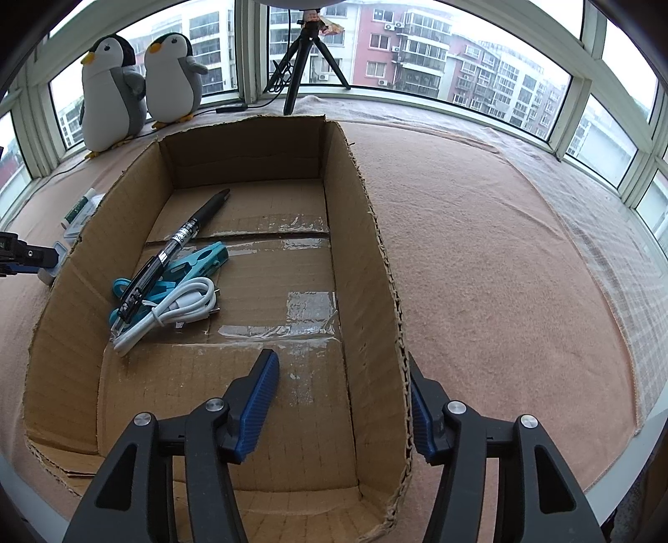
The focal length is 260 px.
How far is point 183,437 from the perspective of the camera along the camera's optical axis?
6.2 centimetres

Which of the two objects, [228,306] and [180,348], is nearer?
[180,348]

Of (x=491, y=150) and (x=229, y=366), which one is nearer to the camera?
(x=229, y=366)

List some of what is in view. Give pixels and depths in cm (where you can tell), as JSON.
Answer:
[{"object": "cardboard box", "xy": [368, 234], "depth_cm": 11.4}, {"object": "white cable", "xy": [175, 309]}, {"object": "black pen", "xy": [180, 247], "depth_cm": 15.2}, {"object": "black tripod", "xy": [300, 64]}, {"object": "teal clip", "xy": [196, 263], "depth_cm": 14.9}]

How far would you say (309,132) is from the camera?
0.638 ft

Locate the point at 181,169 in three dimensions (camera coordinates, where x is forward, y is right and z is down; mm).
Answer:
(199, -149, -116)

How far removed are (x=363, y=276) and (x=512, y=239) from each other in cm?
19.8

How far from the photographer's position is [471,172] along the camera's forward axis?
0.288 metres

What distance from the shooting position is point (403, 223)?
0.206 metres

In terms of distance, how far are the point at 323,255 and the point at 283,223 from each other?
0.043 meters

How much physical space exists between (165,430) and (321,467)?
73 millimetres

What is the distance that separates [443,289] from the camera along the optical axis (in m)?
0.170

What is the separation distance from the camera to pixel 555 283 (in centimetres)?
18.6

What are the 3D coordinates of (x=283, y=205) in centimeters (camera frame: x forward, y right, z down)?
(20.2, -4.2, -6.9)

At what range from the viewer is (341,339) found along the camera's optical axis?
140 millimetres

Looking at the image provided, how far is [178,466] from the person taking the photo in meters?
0.089

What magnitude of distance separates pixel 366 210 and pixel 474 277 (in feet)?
0.377

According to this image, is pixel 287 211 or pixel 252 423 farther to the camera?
pixel 287 211
